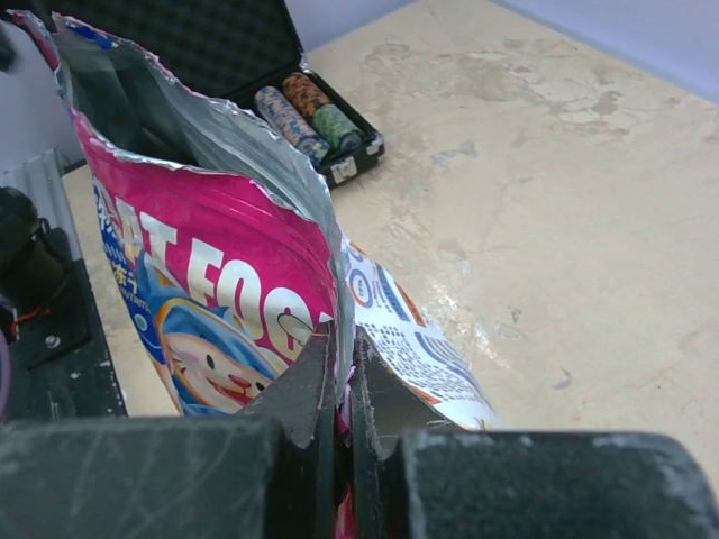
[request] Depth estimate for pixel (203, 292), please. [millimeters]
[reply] 175 mm, roughly.
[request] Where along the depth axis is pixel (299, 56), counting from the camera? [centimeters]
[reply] That's 67.9 cm.
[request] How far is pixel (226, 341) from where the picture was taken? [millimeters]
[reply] About 182 mm.
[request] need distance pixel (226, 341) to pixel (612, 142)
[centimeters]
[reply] About 52.0 cm apart.
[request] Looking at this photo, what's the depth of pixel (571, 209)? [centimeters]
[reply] The camera is 49.9 cm from pixel (571, 209).
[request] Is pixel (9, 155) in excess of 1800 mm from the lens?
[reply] No
